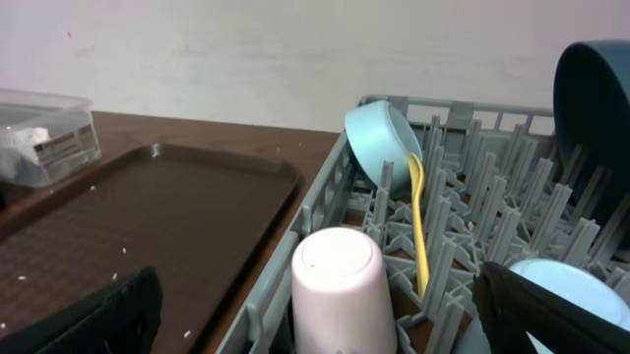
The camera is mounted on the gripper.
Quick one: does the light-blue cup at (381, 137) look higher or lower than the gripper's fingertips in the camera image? higher
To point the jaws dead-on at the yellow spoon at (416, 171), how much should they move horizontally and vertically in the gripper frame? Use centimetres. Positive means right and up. [+11.2, -6.9]
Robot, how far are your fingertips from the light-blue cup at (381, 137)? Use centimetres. 28.0
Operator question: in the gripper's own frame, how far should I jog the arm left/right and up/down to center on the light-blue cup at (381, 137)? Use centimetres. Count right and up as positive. [+7.5, -3.7]
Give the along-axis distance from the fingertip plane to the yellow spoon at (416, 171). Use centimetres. 24.6
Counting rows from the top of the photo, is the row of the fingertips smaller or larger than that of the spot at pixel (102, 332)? smaller
